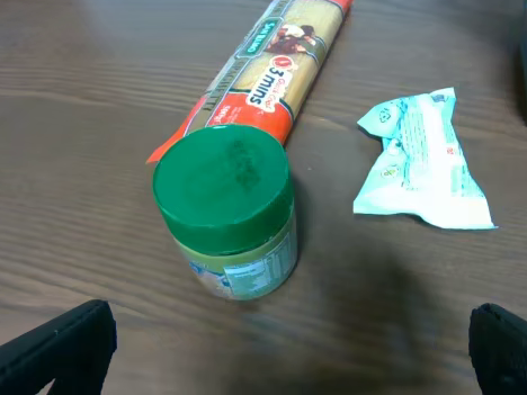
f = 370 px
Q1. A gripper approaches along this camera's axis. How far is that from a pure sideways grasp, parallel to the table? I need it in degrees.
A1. 51 degrees

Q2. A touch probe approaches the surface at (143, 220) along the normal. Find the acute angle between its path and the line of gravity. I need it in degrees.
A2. 0 degrees

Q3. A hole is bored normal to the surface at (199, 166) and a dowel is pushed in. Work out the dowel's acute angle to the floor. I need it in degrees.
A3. 87 degrees

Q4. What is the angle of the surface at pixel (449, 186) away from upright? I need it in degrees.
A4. 58 degrees

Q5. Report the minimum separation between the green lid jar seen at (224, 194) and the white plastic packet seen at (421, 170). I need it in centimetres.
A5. 4.4 centimetres

